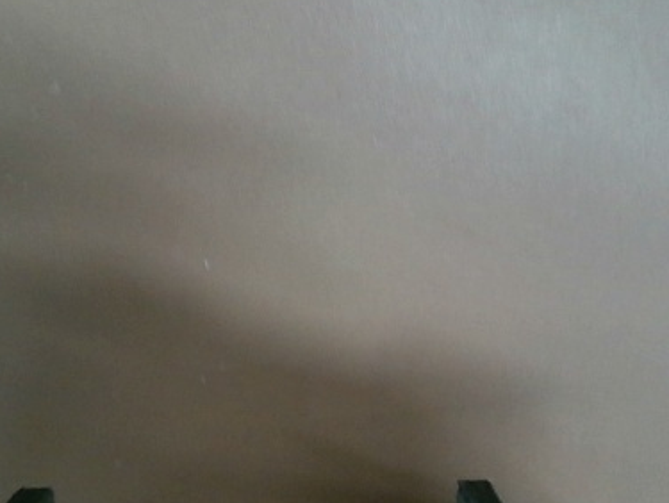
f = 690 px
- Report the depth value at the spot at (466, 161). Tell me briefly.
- Close to 9.8in.
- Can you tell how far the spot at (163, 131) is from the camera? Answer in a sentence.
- I'd say 9.2in.
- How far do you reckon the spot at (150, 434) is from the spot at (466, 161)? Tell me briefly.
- ~6.2in
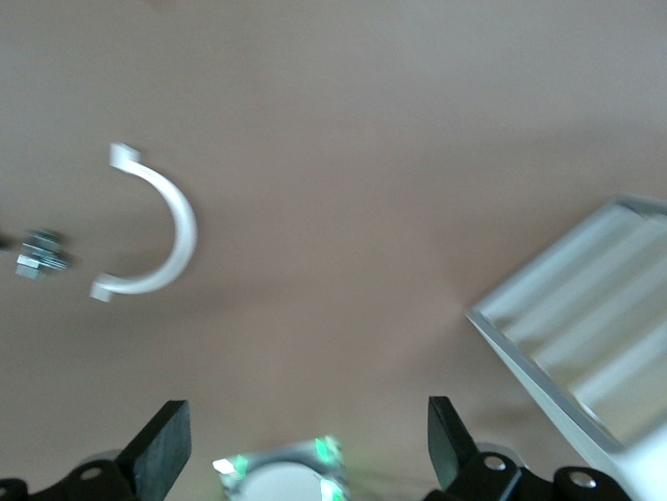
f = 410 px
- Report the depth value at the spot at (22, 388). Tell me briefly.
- Close to 21.9in.
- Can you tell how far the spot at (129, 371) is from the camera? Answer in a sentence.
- I'd say 22.4in.
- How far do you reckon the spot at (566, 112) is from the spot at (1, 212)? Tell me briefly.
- ~28.2in
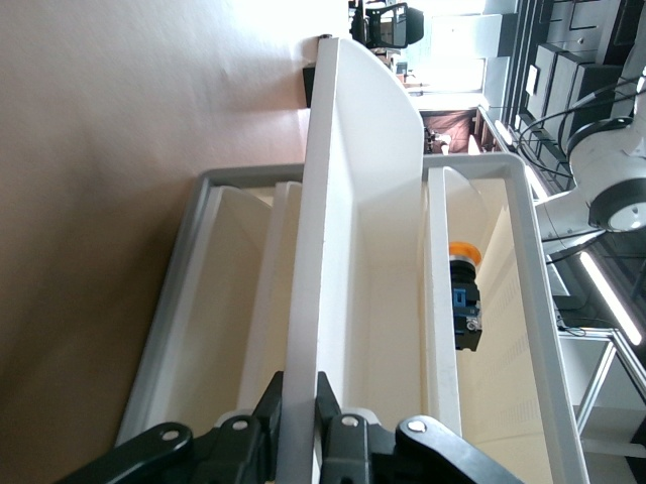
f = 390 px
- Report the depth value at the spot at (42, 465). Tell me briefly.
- Close to 8.5in.
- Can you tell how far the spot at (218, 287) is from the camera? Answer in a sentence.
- I'd say 13.9in.
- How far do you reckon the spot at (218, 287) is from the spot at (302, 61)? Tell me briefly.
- ~21.5in
